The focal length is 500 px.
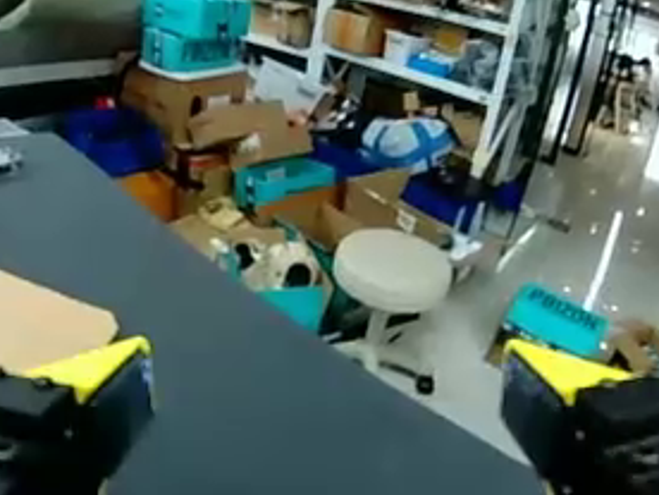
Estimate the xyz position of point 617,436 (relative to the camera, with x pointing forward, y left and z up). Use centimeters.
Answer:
(7.0, -4.7, -3.4)

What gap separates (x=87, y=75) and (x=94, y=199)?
1700 mm

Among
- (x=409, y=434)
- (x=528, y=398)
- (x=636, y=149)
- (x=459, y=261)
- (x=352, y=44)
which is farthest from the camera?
(x=636, y=149)

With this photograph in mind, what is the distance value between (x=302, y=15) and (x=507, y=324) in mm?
2221

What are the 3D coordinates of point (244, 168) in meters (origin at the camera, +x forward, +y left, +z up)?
(1.954, 0.337, 0.309)

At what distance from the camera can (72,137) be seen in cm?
174.7

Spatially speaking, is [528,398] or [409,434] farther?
[409,434]

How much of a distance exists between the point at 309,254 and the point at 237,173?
1.861 feet

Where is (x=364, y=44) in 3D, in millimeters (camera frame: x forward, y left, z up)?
(2565, -194, 1098)

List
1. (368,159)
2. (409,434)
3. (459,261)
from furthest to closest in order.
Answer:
(368,159) → (459,261) → (409,434)

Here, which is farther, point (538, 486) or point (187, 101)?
point (187, 101)

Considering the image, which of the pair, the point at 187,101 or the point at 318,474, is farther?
the point at 187,101

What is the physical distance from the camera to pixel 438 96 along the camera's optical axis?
99.87 inches

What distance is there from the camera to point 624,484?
0.202 feet

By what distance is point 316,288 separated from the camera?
4.837ft

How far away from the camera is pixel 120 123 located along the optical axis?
189.5cm

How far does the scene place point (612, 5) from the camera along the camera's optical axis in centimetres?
375.3

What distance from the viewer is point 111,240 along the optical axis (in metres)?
0.579

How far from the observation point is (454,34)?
238.2cm

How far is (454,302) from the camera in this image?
2.004m

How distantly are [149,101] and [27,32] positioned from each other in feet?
2.005

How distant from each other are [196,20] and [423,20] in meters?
1.365

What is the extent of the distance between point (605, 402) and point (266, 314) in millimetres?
469
